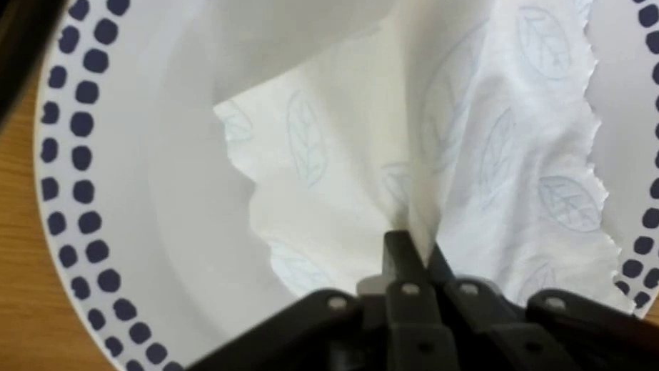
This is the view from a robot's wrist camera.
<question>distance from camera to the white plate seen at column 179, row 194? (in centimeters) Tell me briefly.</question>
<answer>About 20.4 cm.</answer>
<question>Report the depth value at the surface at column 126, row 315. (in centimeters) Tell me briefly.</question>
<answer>Approximately 19.8 cm.</answer>
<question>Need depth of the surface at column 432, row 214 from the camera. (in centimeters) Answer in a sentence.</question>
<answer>I'd say 15.1 cm.</answer>
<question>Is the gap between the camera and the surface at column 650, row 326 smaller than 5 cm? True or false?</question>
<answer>False.</answer>
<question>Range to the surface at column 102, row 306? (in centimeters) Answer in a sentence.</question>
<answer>That's 19.4 cm.</answer>
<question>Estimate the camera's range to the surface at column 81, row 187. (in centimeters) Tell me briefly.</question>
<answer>18.8 cm from the camera.</answer>
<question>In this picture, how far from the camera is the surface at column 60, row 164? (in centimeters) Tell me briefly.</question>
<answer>Approximately 18.4 cm.</answer>
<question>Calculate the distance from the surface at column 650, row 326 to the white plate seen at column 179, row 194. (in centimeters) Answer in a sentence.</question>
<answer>It's about 15.9 cm.</answer>
